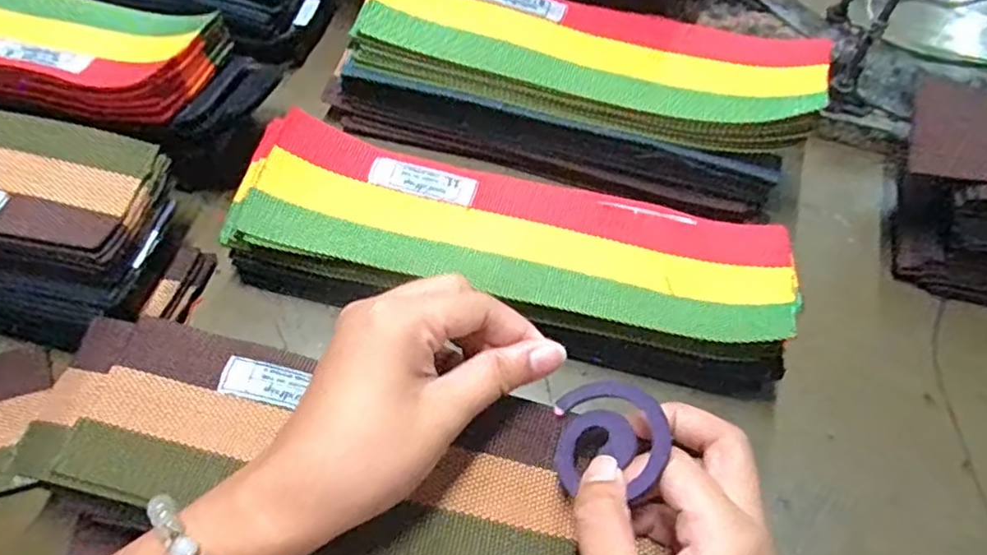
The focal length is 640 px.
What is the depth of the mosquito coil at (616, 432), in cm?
25.9
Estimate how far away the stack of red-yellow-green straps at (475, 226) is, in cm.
36.7
